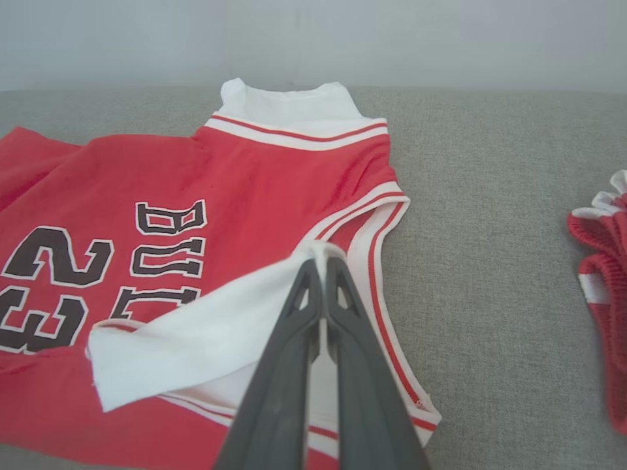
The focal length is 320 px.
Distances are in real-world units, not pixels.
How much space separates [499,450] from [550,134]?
0.237 m

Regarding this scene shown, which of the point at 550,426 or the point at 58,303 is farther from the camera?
the point at 58,303

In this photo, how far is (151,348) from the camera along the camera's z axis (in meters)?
0.164

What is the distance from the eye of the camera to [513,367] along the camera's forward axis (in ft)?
0.531

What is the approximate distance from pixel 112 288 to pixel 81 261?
4.0 centimetres

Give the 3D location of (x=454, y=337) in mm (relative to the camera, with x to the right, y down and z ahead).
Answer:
(81, 58, 174)

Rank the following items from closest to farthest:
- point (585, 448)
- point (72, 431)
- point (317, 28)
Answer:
point (585, 448)
point (72, 431)
point (317, 28)

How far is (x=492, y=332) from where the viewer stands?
172mm

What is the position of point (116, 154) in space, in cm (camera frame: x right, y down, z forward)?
(-15.3, -6.3, 26.5)

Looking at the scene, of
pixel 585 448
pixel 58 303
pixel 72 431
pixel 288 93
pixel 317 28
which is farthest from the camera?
pixel 317 28

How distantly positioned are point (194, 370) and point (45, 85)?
26.29 inches

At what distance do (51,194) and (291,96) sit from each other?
220 mm

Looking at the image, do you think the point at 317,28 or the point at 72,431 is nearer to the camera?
the point at 72,431

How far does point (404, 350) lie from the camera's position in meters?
0.175

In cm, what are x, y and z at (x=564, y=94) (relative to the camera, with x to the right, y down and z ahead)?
(23.1, -13.0, 28.5)

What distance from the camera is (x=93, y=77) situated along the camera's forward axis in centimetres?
54.7

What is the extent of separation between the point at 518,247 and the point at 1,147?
0.439 m

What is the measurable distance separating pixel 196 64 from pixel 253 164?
0.328m

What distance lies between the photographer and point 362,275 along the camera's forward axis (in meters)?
0.187

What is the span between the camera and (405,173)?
242mm

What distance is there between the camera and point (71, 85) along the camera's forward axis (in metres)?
0.572

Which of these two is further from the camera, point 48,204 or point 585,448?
point 48,204

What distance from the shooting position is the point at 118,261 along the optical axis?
234 mm
